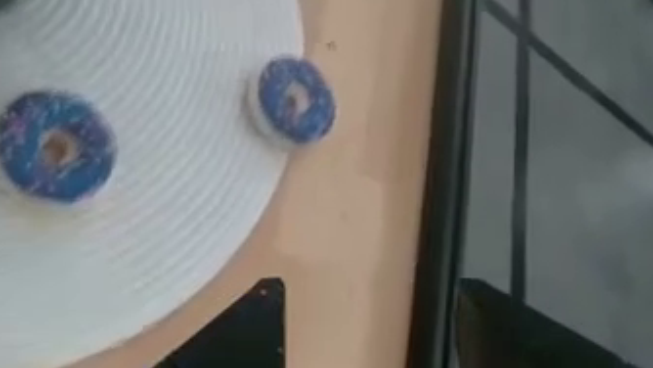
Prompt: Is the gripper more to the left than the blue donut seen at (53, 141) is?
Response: No

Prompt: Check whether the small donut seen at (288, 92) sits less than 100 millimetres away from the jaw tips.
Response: No

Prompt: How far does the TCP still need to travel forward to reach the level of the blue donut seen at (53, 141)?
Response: About 143 millimetres

